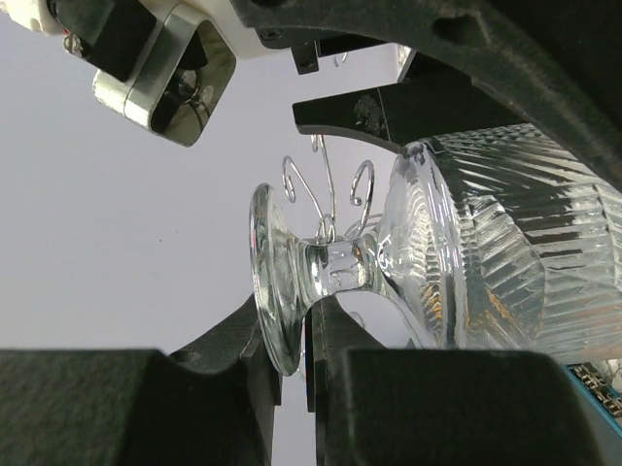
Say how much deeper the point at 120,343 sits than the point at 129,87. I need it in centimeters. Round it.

Approx. 51 centimeters.

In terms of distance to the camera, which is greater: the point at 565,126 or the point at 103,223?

The point at 103,223.

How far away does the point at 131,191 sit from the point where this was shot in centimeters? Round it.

Approx. 67 centimeters.

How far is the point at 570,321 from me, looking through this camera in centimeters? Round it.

Approx. 8 centimeters.

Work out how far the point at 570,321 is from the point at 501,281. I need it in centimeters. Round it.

Approx. 2 centimeters.

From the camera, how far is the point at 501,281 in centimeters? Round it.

Approx. 8 centimeters.

